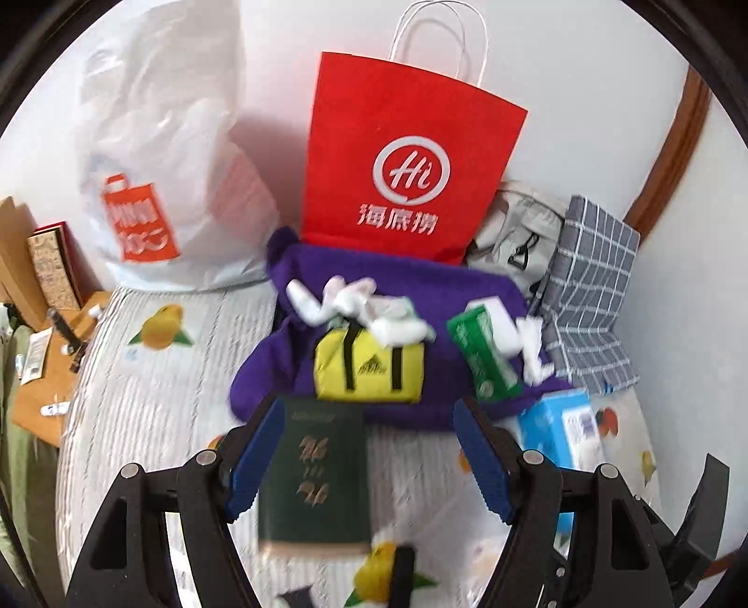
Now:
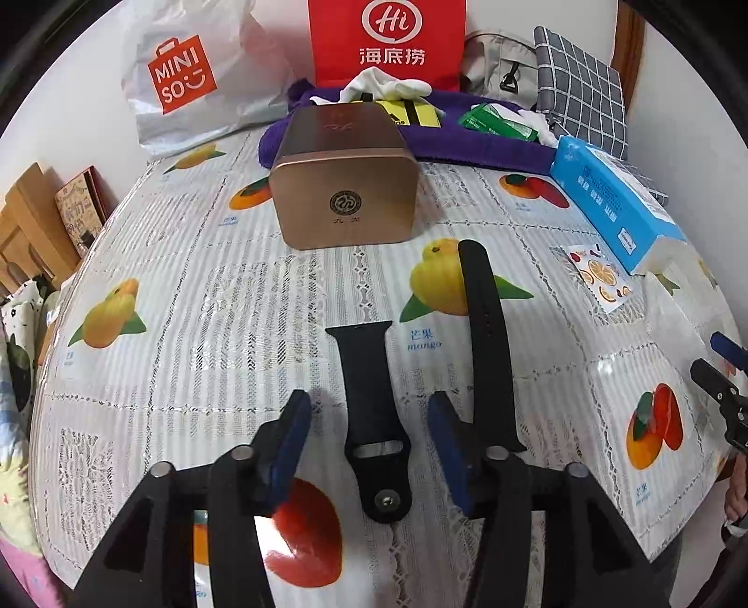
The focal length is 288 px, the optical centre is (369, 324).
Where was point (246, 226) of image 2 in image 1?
hidden
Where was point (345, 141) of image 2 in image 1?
[317, 530]
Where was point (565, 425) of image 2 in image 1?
out of view
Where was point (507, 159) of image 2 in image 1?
hidden
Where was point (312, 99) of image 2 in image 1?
[291, 291]
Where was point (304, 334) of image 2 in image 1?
out of view
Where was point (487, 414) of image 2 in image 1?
out of view
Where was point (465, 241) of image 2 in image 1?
[402, 546]
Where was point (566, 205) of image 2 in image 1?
hidden
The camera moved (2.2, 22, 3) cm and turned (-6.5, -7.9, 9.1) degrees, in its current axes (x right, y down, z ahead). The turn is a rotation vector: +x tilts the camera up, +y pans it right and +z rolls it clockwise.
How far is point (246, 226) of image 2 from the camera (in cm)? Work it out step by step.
Same point in image 1: hidden, so can't triangulate
Estimated depth ~ 19.2 cm
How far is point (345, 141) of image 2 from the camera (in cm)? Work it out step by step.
Same point in image 1: (317, 530)
Lens distortion: too large to triangulate
Estimated depth ~ 13.6 cm
